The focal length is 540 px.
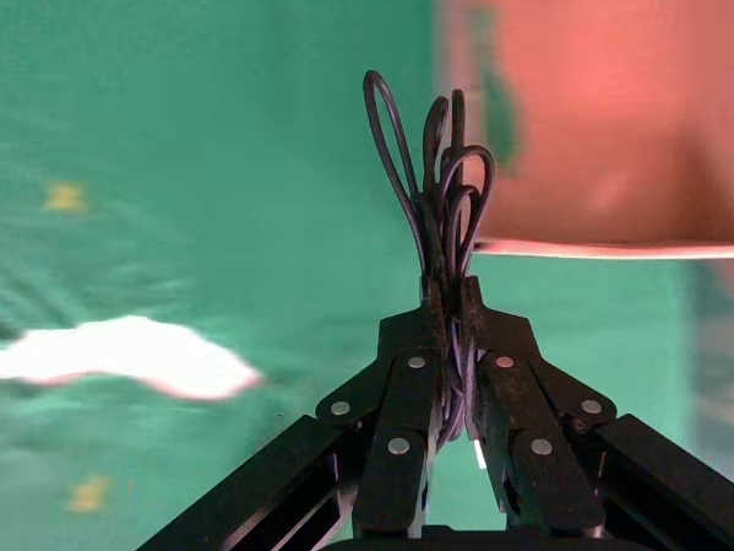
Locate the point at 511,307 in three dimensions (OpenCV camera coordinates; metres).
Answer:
(0.082, 0.018, 0.296)

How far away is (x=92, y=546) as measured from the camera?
23.9cm

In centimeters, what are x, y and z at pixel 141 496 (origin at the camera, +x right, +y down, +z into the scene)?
(-10.0, 9.8, 24.5)

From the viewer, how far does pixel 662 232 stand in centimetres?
32.3

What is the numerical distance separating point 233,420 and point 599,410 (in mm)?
195

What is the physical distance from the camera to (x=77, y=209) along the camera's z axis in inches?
9.32

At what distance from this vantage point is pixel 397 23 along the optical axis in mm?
276

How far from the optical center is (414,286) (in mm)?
279

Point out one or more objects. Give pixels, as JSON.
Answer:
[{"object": "bundled thin mouse cable", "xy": [439, 193]}]

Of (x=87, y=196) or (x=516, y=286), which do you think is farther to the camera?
(x=516, y=286)

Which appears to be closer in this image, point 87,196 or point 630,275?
point 87,196

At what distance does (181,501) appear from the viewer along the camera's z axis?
0.249 m

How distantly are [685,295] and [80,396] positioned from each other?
1.139 feet

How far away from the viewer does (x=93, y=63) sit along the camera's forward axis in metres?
0.238

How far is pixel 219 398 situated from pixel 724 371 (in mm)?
328

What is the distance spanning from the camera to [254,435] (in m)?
0.258

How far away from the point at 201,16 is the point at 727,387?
1.278ft
